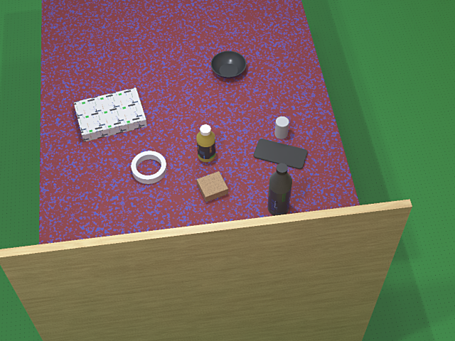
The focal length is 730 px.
<question>How far into the scene is the box located at (212, 186), counting from the camera?
[1] 1.04 m [2] 2.09 m</question>
<answer>2</answer>
<question>Checking: how far is the bottle located at (279, 191) from my camera right now?
[1] 0.62 m [2] 1.96 m [3] 0.91 m [4] 1.33 m</question>
<answer>2</answer>
<question>Report the depth value at the spot at pixel (100, 115).
[1] 1.26 m [2] 2.24 m</question>
<answer>2</answer>
<question>how far the phone located at (280, 153) from the bowl located at (228, 64)
[1] 0.78 m [2] 0.40 m</question>
<answer>2</answer>
<question>Where along the depth axis is the spot at pixel (167, 170), counting from the camera?
[1] 0.66 m [2] 1.20 m [3] 3.91 m [4] 2.16 m</question>
<answer>4</answer>
<question>Tell me the distance from the viewpoint to the phone located at (280, 153).
[1] 2.18 m [2] 1.30 m</question>
<answer>1</answer>
